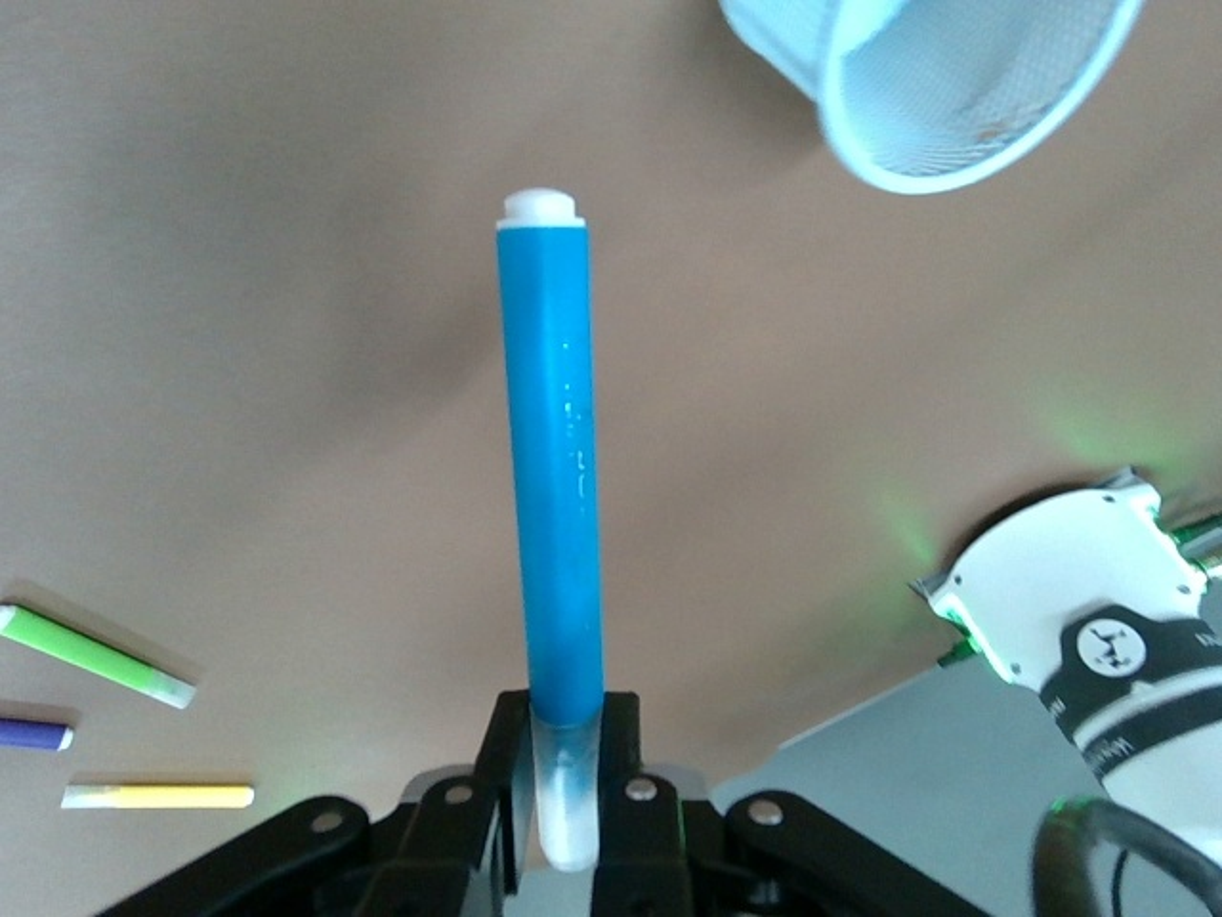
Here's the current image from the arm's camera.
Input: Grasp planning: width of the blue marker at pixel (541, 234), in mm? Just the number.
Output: 15
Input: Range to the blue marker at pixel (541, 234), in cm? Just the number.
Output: 11.9
